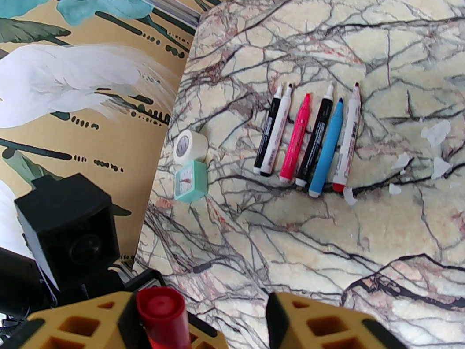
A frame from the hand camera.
In the plane perpendicular to the gripper's axis, the tool must move to align with the red pen cap at (161, 306) by 17 millimeters to the left and 4 millimeters down.
